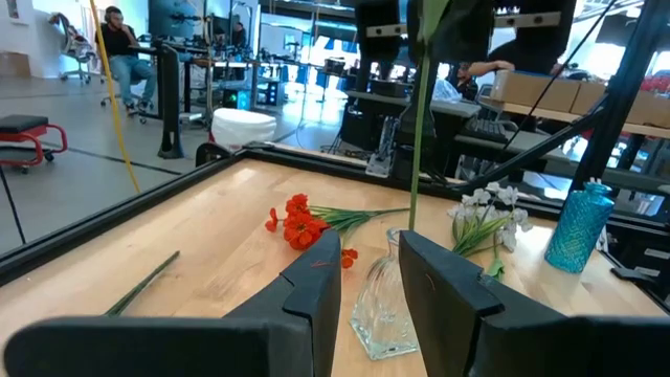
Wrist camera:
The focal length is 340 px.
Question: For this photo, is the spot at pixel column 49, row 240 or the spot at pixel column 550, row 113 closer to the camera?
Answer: The spot at pixel column 49, row 240

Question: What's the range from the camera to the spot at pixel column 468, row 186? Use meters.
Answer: 0.74m

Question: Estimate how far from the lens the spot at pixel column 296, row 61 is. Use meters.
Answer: 4.49m

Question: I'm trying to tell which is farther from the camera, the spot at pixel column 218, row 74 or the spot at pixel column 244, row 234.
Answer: The spot at pixel column 218, row 74

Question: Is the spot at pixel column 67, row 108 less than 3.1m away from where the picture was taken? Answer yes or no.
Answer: No

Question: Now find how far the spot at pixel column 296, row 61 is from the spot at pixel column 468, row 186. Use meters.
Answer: 4.21m

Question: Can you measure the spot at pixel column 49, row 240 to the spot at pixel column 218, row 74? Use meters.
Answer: 4.77m

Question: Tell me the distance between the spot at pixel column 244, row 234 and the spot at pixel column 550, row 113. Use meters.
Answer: 2.20m

